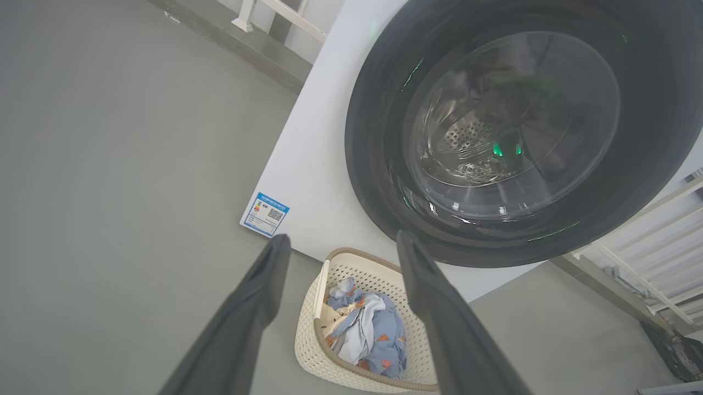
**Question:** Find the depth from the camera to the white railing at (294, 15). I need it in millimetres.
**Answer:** 937 mm.

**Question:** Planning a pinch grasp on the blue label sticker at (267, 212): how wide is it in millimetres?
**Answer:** 63 mm.

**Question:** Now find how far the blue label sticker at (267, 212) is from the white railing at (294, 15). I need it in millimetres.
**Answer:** 771 mm.

